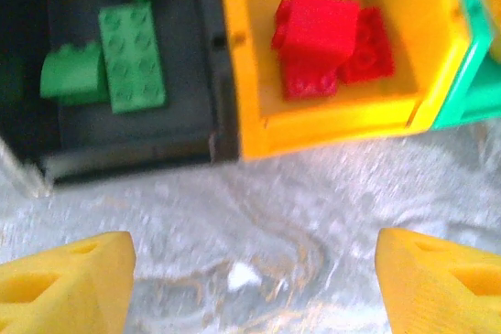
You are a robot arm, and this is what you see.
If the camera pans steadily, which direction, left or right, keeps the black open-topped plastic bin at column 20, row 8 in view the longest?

Left.

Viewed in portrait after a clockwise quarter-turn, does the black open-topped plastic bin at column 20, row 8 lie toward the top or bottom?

Top.

